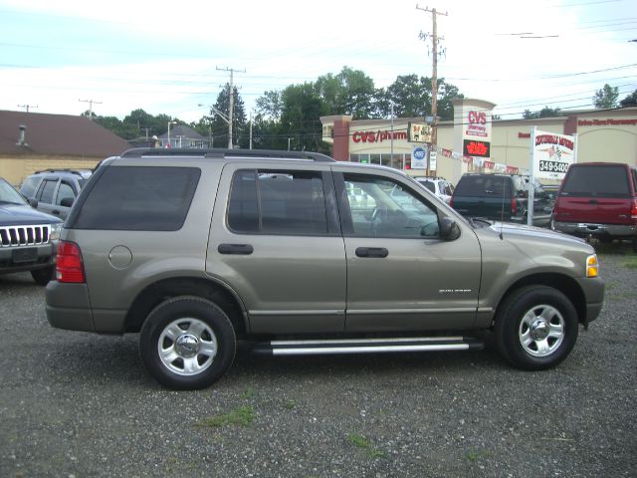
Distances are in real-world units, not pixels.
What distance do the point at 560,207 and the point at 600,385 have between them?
9452mm

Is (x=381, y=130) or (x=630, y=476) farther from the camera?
(x=381, y=130)

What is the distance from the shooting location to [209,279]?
493 cm

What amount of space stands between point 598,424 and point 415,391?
1358mm

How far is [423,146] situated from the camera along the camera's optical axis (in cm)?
3681

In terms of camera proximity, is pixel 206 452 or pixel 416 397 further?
pixel 416 397

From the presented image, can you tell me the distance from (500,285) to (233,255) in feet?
7.50

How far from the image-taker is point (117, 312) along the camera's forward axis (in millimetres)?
4910

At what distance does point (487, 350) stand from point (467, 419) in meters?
1.87

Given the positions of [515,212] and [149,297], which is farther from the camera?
[515,212]

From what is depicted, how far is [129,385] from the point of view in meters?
5.13

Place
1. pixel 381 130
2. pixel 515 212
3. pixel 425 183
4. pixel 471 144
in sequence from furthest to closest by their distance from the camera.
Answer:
pixel 381 130
pixel 471 144
pixel 425 183
pixel 515 212

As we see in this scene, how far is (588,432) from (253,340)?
109 inches

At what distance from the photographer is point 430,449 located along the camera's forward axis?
403 centimetres

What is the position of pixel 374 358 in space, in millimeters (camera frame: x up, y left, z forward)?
(-1144, -536, 5957)

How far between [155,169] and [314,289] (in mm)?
1625

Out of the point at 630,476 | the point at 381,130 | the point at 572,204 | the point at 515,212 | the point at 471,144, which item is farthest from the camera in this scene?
the point at 381,130

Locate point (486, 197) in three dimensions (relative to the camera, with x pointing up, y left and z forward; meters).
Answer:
(1.07, -4.34, 16.17)

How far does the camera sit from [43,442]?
406cm

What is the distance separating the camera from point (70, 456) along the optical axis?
3.88 metres

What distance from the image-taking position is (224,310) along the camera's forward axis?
17.1ft

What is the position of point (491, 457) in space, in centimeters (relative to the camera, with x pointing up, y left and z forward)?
(-138, -109, 393)

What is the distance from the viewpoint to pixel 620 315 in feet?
25.5
